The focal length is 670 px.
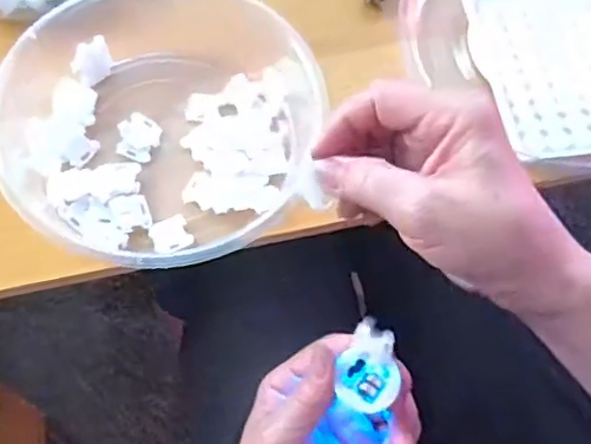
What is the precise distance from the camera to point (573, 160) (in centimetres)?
43.0

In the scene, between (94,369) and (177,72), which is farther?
(94,369)

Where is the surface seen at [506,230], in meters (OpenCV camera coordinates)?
(0.087, 0.004, 0.286)

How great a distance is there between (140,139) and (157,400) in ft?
1.838

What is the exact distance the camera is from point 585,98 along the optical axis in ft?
1.448

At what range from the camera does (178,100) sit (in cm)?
42.6

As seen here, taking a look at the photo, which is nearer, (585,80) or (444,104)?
(444,104)

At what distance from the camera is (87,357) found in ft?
2.903

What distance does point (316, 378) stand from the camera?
1.115 ft

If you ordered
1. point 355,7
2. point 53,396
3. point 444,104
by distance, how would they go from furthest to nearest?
point 53,396
point 355,7
point 444,104

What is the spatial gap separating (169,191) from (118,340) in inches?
21.75

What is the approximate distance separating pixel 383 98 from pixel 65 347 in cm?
71.1

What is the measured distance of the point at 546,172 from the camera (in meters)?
0.430

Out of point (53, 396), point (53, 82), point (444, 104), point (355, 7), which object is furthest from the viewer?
point (53, 396)

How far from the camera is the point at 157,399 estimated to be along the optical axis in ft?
2.895

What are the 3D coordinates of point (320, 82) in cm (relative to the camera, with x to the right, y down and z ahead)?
(1.4, -8.2, 39.7)

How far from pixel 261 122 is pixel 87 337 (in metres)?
0.579

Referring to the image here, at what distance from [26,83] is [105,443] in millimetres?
592

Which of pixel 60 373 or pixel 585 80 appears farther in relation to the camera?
pixel 60 373

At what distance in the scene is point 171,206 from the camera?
394 mm

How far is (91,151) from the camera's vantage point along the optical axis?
40.3 cm

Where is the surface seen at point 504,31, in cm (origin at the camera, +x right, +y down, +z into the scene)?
(13.9, -12.8, 46.6)

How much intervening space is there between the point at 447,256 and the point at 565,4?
271mm
